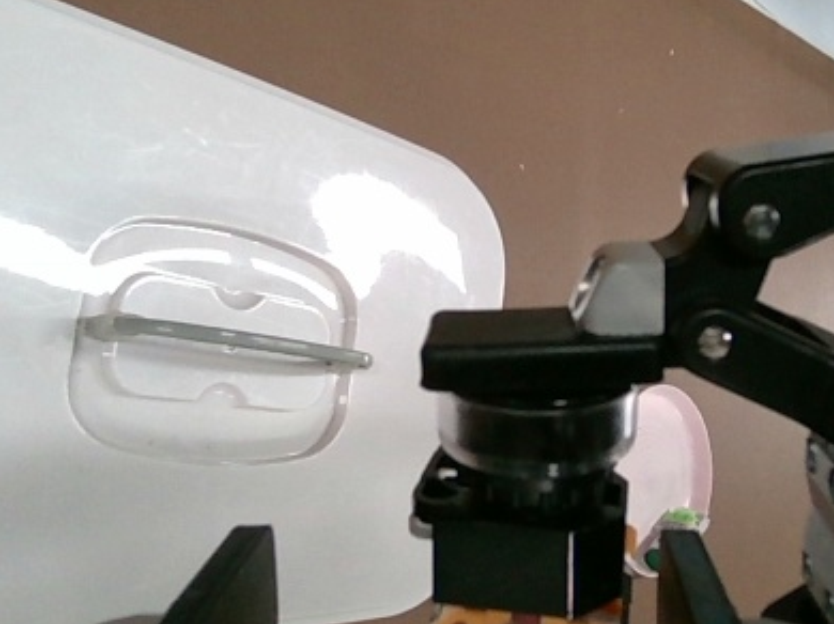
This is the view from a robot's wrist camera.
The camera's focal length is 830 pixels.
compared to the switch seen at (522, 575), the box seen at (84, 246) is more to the left in this shot.
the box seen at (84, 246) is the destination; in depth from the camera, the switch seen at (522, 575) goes farther
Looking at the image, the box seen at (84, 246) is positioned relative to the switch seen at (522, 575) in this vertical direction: up.
